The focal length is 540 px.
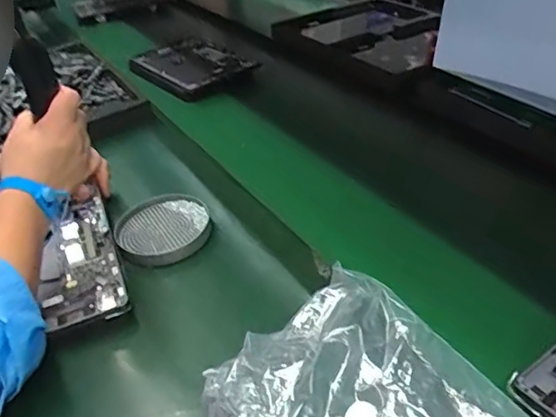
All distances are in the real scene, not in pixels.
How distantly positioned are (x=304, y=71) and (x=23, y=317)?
74.0 centimetres

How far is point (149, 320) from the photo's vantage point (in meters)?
0.546

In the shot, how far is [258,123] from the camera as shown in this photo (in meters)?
1.015

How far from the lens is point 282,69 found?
3.434 feet

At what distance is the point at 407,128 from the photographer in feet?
3.385

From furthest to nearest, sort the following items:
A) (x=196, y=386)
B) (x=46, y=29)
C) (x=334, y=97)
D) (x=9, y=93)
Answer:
(x=46, y=29) > (x=334, y=97) > (x=9, y=93) > (x=196, y=386)

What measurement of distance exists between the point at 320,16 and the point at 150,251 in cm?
85.3

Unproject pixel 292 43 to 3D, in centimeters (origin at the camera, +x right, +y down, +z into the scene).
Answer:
(2.8, -33.2, 108.7)

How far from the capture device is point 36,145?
583 mm

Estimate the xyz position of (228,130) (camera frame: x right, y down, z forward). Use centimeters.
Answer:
(-9.2, -14.6, 101.3)

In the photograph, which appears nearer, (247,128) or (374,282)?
(374,282)

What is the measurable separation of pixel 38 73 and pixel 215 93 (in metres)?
0.459

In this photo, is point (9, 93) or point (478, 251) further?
point (478, 251)

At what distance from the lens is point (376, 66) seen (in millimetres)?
1023

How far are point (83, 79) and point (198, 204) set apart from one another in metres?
0.480

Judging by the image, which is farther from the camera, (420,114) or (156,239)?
(420,114)

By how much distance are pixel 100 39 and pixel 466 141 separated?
2.575 ft

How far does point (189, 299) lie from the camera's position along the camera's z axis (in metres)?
0.579

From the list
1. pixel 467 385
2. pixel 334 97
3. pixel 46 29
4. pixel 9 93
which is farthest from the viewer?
pixel 46 29

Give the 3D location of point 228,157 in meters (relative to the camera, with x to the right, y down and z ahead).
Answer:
(-0.092, -0.096, 1.012)

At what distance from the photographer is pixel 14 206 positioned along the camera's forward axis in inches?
20.99

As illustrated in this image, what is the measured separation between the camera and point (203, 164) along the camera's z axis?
81.7 cm

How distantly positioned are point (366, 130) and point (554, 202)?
1.187 feet
